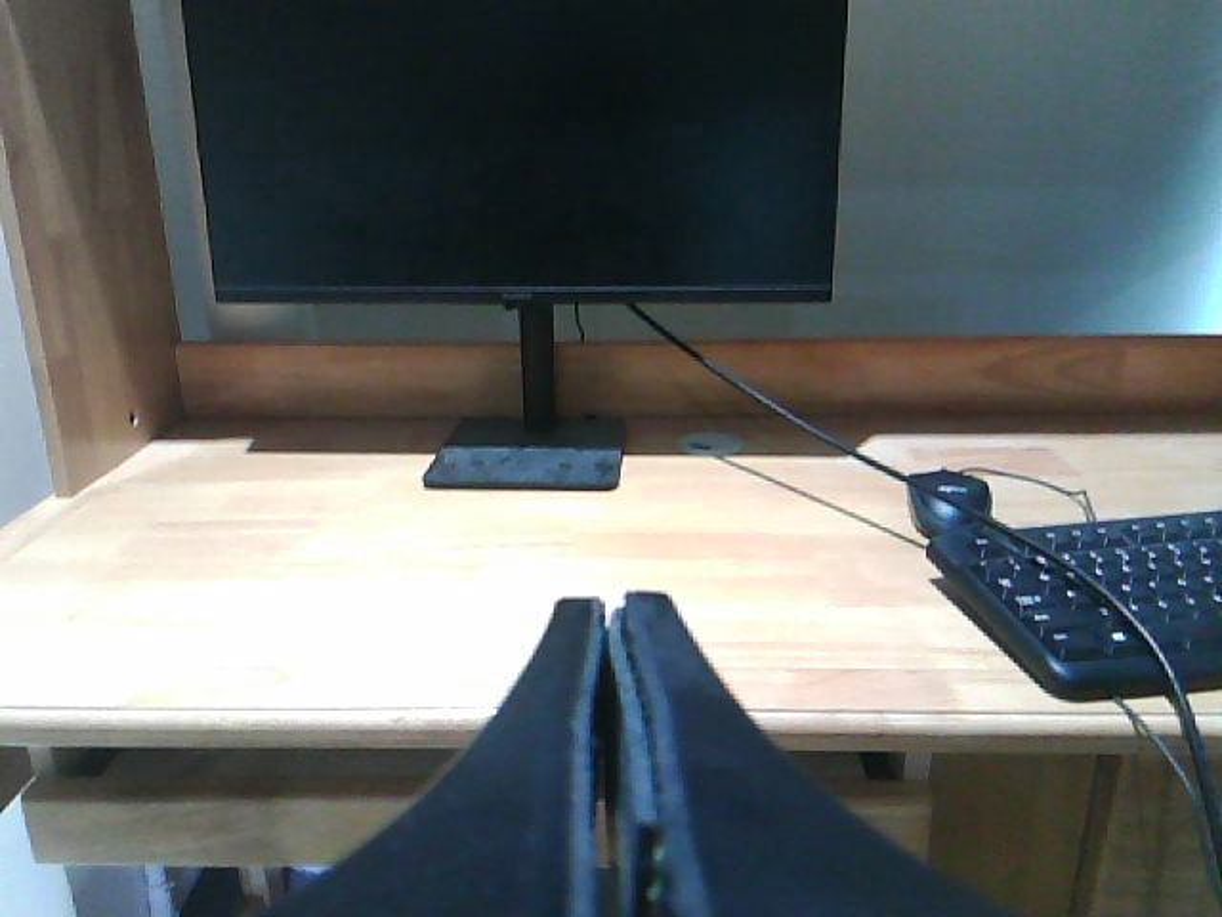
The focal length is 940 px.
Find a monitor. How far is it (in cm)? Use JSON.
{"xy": [518, 142], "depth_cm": 78.6}
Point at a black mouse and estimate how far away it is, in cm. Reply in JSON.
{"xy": [951, 499], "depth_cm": 66.9}
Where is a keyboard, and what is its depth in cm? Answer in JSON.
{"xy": [1129, 595], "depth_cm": 57.6}
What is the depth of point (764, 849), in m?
0.07
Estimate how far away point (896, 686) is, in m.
0.54
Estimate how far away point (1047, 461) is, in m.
0.88
